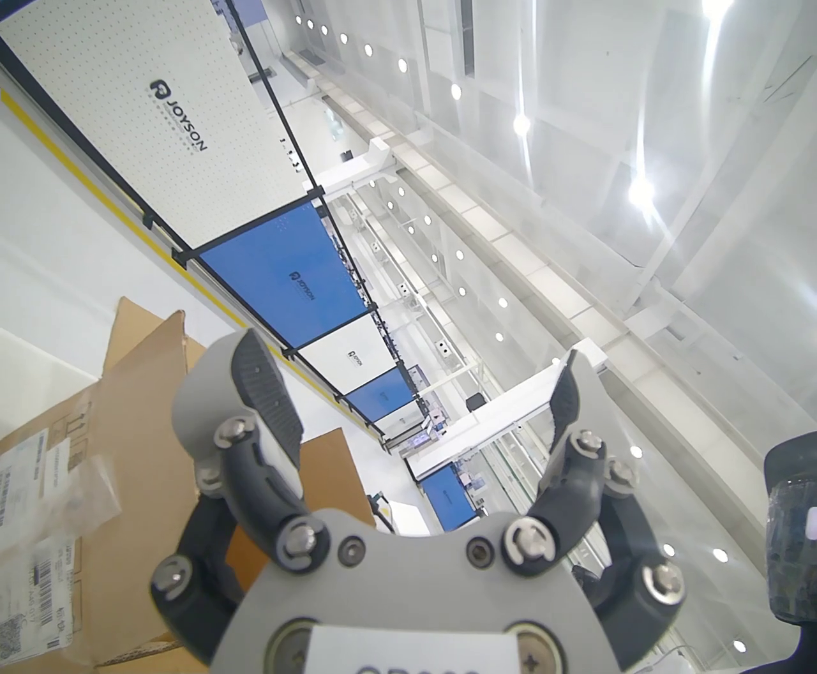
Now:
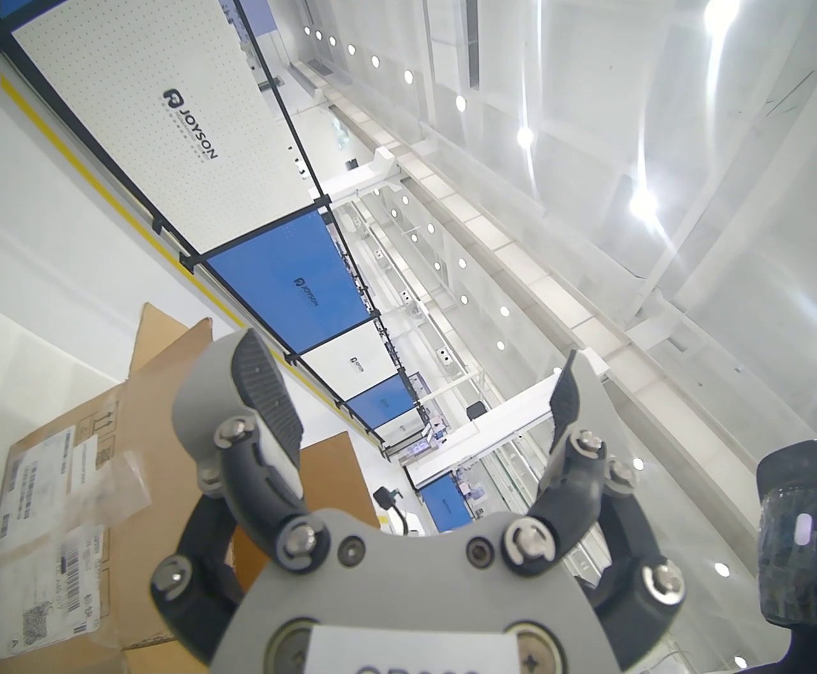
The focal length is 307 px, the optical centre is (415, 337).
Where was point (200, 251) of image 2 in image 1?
[193, 246]
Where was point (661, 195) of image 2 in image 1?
[659, 183]
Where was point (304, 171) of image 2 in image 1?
[297, 163]
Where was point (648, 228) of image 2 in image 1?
[645, 217]
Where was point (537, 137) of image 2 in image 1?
[534, 125]
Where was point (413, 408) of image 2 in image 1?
[413, 401]
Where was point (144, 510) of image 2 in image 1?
[115, 518]
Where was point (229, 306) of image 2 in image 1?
[224, 301]
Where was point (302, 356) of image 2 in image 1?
[300, 351]
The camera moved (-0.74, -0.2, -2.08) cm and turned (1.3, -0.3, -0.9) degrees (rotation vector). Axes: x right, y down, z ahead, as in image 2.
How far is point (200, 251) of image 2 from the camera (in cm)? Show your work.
In image 1: (193, 246)
Lens distortion: too large to triangulate
Depth ≈ 228.0 cm
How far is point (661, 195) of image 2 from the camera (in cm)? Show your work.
In image 1: (659, 183)
Lens distortion: too large to triangulate
Depth ≈ 381.9 cm
